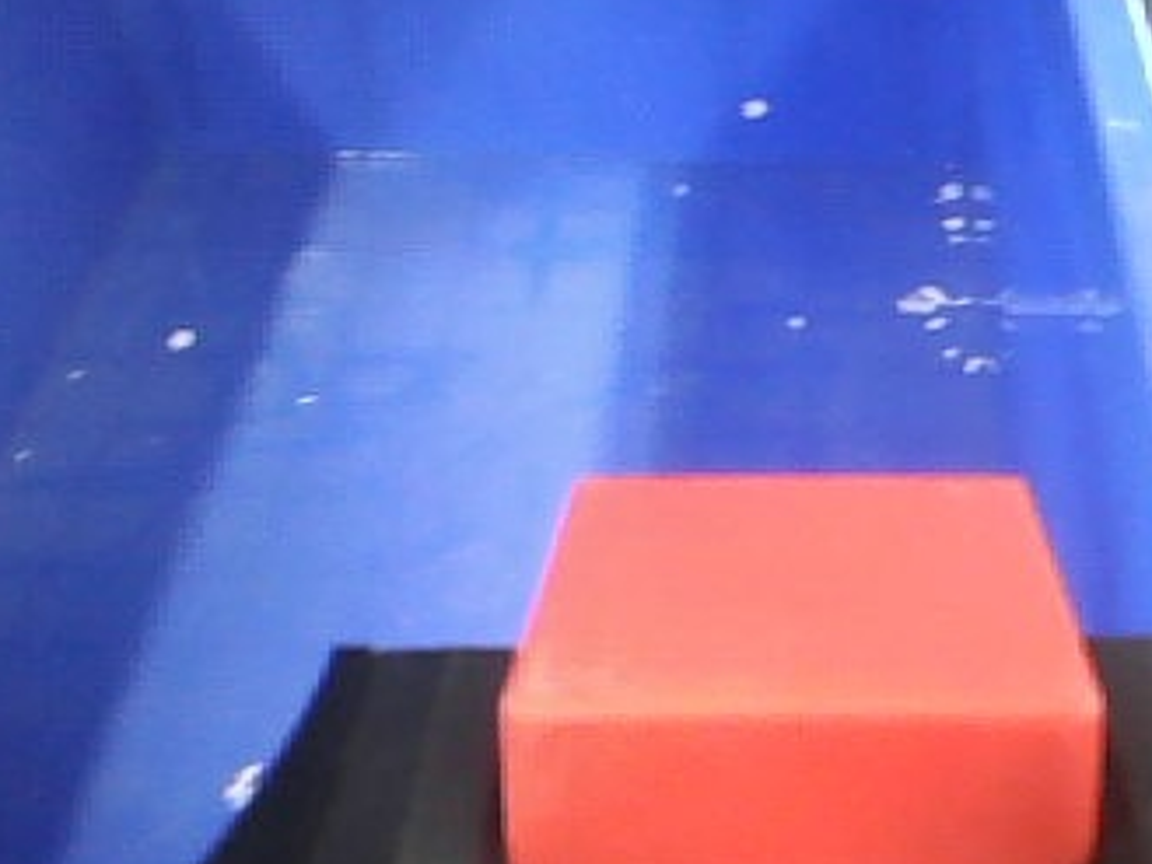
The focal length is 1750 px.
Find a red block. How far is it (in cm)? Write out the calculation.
Position in the image: (807, 718)
Edge pixels: (509, 830), (1094, 830)
Apparent span = 1094 - 509 = 585 px
Physical span: about 3.3 cm
Depth = focal length * physical span / apparent span = 1750 * 3.3 / 585 = 9.9 cm
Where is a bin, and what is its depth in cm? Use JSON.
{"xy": [246, 155], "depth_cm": 66.4}
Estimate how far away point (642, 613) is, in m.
0.106
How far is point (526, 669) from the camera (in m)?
0.101
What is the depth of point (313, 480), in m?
0.532
